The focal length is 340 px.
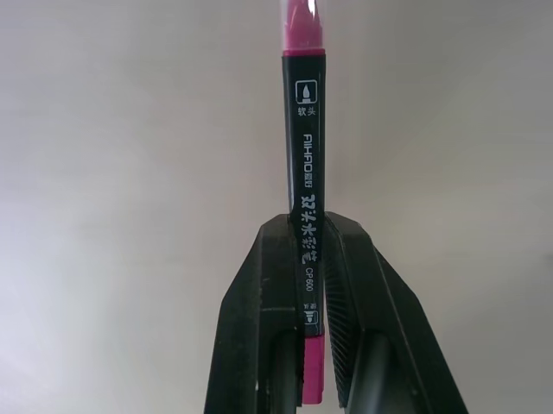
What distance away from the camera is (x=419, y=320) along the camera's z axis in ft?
0.203

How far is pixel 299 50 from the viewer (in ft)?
0.245

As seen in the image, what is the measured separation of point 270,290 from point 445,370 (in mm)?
33

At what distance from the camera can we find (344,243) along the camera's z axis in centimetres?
7.8

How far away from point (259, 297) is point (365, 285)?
20 mm

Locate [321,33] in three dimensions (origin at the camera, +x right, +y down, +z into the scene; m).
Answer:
(0.010, -0.039, 0.075)

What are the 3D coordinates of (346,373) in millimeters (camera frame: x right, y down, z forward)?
(13, 32, 65)

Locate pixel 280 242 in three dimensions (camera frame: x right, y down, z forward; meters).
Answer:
(0.001, 0.008, 0.080)

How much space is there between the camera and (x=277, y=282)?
67 millimetres

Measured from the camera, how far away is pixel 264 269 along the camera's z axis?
0.072m

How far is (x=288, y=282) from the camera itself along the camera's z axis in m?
0.067

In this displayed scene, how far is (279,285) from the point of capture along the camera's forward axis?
6.7 centimetres

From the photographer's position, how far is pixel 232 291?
2.67 inches

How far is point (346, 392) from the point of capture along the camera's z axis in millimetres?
67

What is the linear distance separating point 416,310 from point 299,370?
0.081ft
